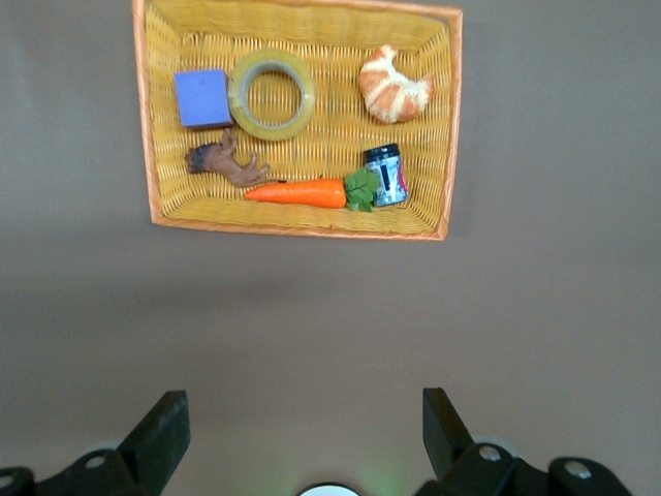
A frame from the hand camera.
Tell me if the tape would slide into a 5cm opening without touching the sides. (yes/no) no
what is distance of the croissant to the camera roughly 51.0cm
